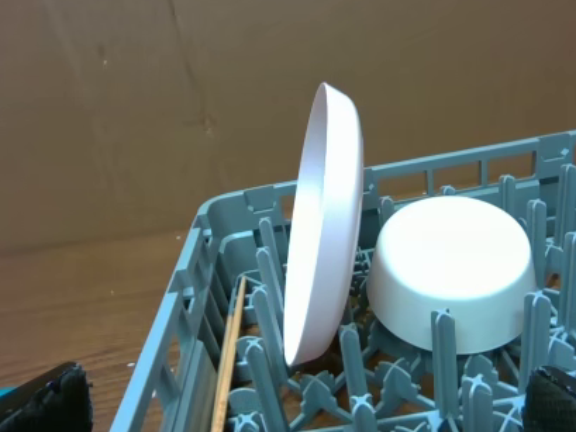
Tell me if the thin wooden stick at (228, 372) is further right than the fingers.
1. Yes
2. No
2
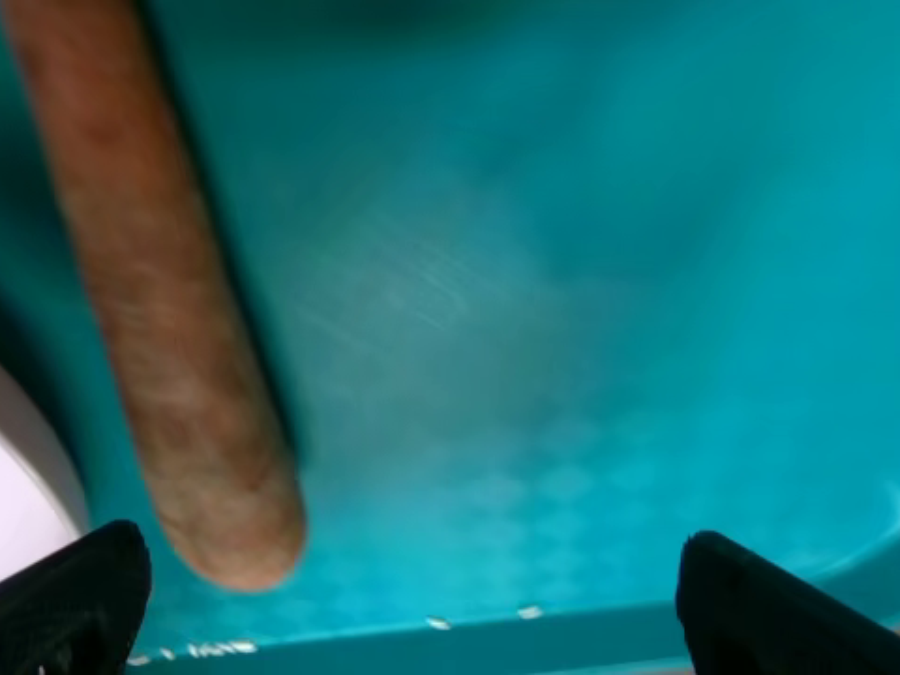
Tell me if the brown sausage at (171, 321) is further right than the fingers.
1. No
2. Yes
1
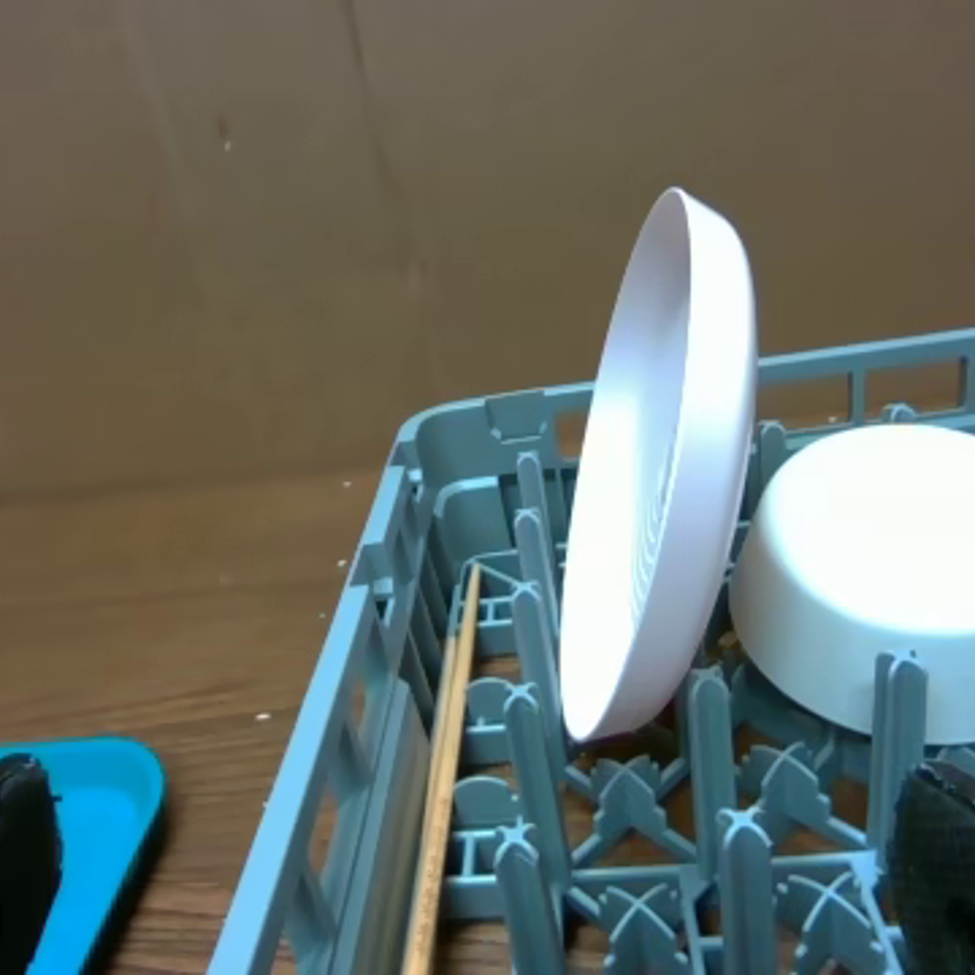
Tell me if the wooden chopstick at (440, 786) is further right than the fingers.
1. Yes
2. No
2
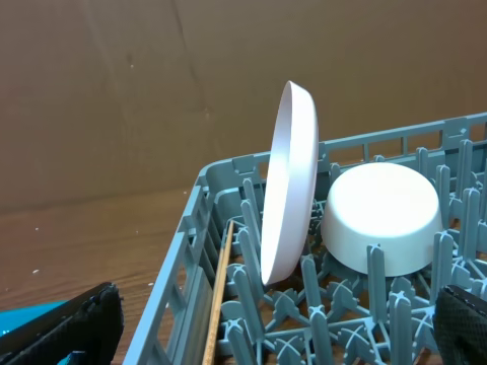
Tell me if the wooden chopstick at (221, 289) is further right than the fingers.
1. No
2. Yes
1
